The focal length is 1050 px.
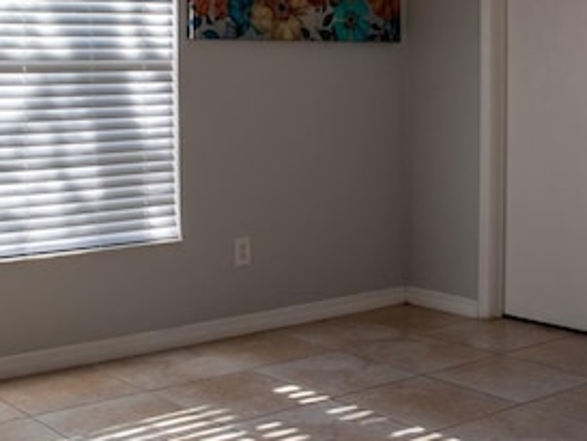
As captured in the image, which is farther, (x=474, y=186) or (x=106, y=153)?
(x=474, y=186)

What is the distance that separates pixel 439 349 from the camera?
14.3 feet

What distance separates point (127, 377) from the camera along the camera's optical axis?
392cm

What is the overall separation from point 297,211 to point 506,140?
1.00 meters

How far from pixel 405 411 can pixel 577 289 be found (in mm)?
1384

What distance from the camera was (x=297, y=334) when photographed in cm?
459

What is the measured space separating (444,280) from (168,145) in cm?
157

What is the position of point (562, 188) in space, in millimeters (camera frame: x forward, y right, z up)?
(4621, 1153, 144)

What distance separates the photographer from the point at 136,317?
4215 millimetres

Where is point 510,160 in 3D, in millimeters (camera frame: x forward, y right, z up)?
(4802, 973, 275)

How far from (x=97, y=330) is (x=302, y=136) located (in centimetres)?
128

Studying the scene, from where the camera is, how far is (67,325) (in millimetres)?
4019

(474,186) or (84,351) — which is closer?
(84,351)

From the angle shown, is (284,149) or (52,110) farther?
(284,149)

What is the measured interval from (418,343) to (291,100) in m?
1.17

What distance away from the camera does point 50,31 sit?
3.85 m

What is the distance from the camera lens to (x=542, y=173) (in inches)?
184

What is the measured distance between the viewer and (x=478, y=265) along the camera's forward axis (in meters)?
4.89

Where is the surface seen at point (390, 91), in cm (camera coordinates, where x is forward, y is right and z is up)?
(505, 46, 62)

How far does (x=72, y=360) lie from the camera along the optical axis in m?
4.03

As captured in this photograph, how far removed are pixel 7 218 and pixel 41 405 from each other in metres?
0.71
